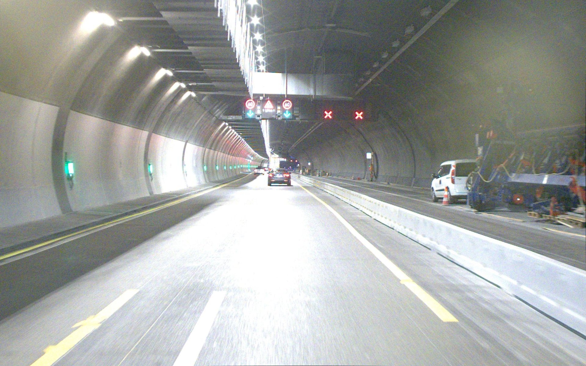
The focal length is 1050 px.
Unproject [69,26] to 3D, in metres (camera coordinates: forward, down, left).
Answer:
(24.37, -3.55, 5.16)

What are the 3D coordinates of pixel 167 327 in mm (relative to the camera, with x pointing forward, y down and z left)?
(9831, 1387, 1162)

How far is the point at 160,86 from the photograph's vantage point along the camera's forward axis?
4212 cm

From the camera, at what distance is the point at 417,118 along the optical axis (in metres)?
74.1

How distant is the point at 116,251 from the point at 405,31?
30593 millimetres

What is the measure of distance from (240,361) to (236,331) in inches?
61.5

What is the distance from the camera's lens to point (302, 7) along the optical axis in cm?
4268

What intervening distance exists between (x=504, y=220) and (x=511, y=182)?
688 cm

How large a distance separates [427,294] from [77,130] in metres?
20.2

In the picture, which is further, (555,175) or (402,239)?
(555,175)

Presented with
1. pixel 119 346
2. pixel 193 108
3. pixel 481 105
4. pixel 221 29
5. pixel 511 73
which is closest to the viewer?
pixel 119 346

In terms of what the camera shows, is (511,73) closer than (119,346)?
No

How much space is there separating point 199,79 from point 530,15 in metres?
18.4

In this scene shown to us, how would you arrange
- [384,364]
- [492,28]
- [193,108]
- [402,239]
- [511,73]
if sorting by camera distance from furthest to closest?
[193,108] > [511,73] > [492,28] > [402,239] > [384,364]

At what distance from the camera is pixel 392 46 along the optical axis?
52563mm

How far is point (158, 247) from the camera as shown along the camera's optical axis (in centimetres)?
1953

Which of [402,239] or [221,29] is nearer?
[402,239]

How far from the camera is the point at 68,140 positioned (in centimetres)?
3005

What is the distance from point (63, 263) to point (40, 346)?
7402 mm

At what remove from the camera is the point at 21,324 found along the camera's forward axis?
33.3 feet

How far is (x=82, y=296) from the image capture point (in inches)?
475

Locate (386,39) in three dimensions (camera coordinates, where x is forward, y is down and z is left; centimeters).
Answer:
(5134, -680, -469)

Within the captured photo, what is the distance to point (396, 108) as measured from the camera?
7801 cm
